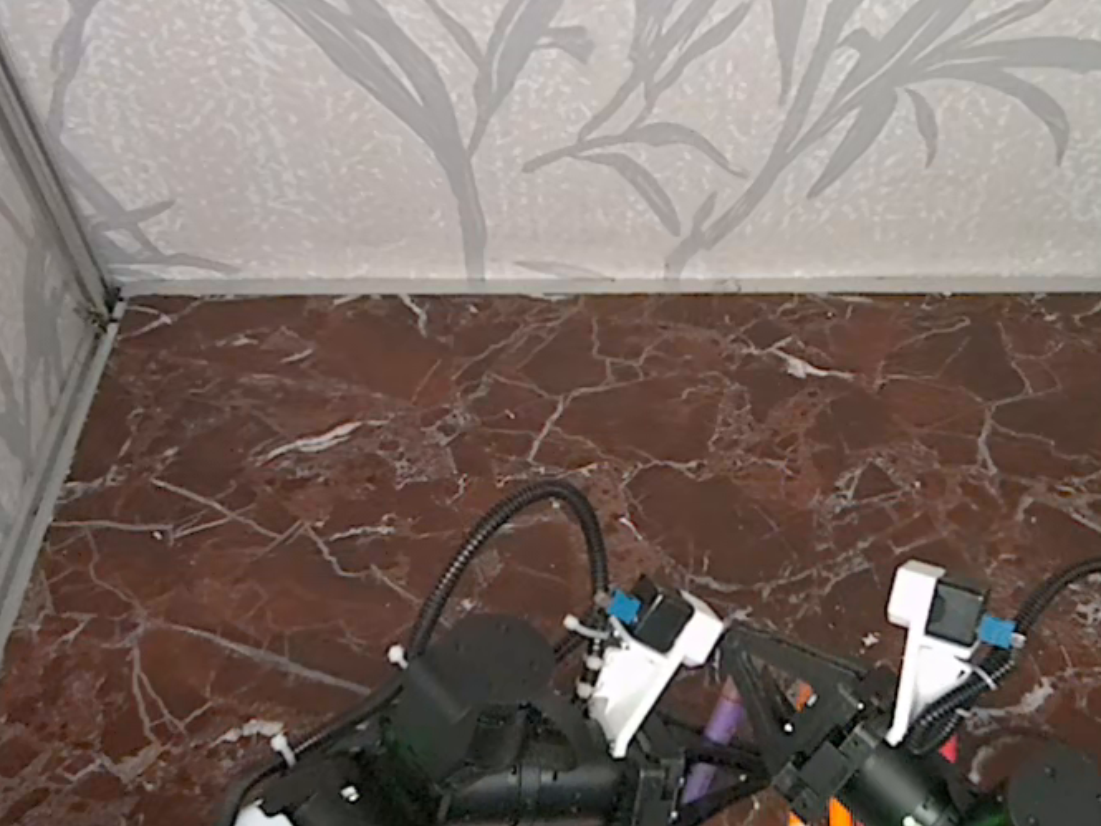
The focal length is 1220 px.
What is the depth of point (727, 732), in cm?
69.5
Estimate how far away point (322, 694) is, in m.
0.96
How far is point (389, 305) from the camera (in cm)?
123.6
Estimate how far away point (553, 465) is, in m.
1.10
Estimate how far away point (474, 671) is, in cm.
59.3
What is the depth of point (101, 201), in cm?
119.0
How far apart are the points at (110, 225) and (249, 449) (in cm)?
29.5
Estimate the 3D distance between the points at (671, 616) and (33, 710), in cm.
58.1
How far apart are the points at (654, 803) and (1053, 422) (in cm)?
66.3
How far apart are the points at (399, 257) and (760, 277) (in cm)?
37.6
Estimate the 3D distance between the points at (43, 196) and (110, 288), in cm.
14.8
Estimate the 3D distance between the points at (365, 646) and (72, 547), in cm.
28.1
